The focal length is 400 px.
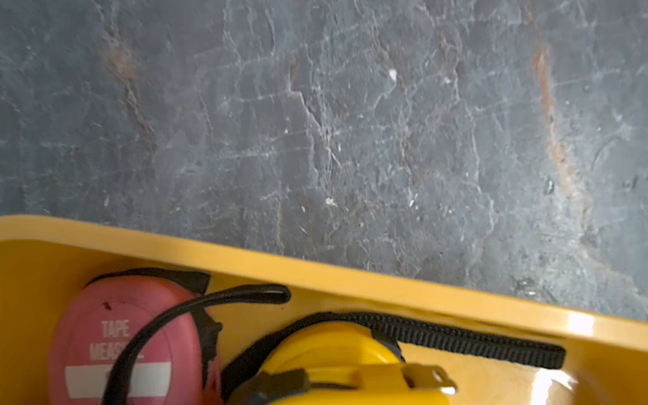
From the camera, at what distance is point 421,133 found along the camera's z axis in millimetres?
158

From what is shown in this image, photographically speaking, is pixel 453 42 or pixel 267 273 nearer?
pixel 267 273

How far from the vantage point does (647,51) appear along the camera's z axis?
15.6 cm

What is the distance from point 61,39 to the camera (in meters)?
0.172

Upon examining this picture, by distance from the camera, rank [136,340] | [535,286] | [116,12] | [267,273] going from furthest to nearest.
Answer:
1. [116,12]
2. [535,286]
3. [136,340]
4. [267,273]

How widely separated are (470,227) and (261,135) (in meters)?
0.087

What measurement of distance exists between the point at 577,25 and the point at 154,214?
0.176 meters

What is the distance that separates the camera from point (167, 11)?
0.560 feet

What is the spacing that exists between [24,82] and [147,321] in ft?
0.381

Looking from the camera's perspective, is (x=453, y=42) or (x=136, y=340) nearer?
(x=136, y=340)

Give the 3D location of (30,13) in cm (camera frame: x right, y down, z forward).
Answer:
(-12.5, -7.4, 17.5)

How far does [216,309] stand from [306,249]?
4.0cm

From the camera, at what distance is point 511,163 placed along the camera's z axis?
154mm

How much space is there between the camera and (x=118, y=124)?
0.166 m

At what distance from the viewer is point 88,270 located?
13.4 centimetres

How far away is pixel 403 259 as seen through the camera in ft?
0.497

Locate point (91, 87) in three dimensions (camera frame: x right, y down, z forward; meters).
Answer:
(-0.096, -0.044, 0.169)
